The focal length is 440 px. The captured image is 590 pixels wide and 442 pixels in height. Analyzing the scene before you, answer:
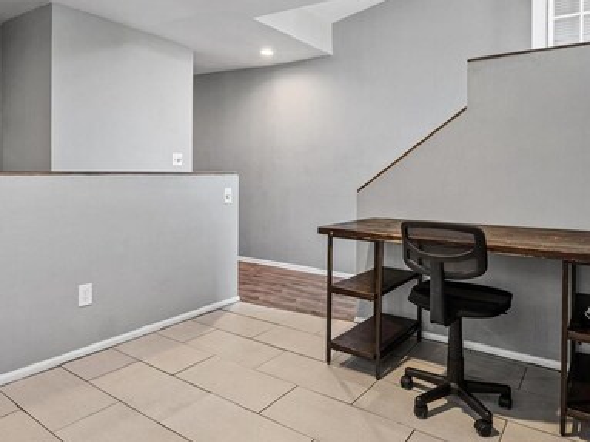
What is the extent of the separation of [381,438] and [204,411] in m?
0.85

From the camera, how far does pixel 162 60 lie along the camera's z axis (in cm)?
436

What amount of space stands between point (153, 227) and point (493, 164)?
2400 millimetres

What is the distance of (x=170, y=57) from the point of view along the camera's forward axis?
14.6 feet

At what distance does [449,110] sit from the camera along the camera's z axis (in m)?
4.19

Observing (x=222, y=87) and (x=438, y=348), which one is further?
(x=222, y=87)

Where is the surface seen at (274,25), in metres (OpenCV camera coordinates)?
(-0.19, -1.82, 3.91)

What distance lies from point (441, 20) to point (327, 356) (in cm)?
334

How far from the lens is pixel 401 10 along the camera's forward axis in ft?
14.3

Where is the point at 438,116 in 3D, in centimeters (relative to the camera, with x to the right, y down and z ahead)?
(141, -105, 424)

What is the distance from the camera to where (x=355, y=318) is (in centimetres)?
358

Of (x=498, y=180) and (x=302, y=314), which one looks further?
(x=302, y=314)

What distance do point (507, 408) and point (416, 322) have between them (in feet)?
2.79

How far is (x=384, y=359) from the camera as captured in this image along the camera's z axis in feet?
9.19

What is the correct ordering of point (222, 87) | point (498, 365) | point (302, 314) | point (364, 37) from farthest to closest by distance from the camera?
point (222, 87) → point (364, 37) → point (302, 314) → point (498, 365)

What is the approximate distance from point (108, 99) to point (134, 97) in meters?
0.29

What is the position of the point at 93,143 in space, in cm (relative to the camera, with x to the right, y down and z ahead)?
(-177, -69, 380)

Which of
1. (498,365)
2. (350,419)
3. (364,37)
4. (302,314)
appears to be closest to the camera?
(350,419)

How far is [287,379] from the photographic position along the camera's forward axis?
8.41 feet

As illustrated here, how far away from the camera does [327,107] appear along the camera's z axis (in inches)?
195

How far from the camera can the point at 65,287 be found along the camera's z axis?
278 cm

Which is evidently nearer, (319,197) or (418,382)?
(418,382)

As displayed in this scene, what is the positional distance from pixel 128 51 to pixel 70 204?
1987 millimetres
